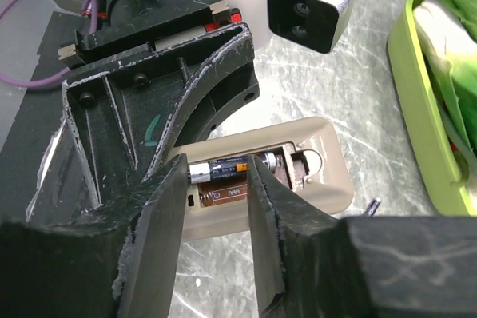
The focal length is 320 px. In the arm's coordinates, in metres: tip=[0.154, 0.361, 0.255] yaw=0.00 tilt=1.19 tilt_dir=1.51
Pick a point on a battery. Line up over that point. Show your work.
Battery: pixel (225, 168)
Where the gripper would land: (215, 164)
Error right in the image ≈ 0.005 m
Error up in the image ≈ -0.002 m
Image right, in the arm's axes = (cos(yaw), sin(yaw)) = (cos(0.00), sin(0.00)) = (1.000, 0.000)
Image up, in the arm's axes = (-sin(yaw), cos(yaw)) = (0.000, 1.000)
Move = error right · image right + error up · image up = 0.005 · (1.000, 0.000) + (-0.002) · (0.000, 1.000) = (0.005, -0.002) m
New position = tip + move = (0.154, 0.361) + (0.005, -0.002) = (0.159, 0.359) m
Length of the move = √(0.005² + (-0.002)²) = 0.005 m
Lined up to begin with (within 0.02 m)? 0.005 < 0.02, so yes
